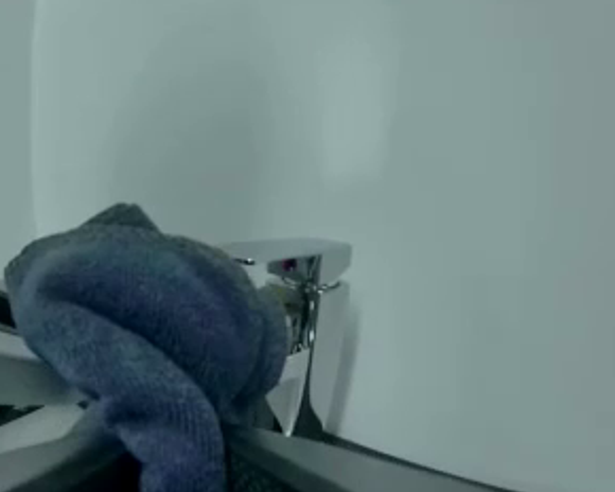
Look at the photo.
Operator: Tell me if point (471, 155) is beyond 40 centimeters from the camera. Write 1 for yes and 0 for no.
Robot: 0
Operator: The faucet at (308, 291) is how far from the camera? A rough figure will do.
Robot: about 19 centimeters
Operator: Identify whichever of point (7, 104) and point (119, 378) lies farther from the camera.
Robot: point (7, 104)
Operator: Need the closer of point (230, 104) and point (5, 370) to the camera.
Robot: point (5, 370)
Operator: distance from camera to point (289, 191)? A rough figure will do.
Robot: about 28 centimeters
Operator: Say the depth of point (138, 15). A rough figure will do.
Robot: about 31 centimeters
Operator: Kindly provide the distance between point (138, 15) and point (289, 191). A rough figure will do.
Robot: about 30 centimeters
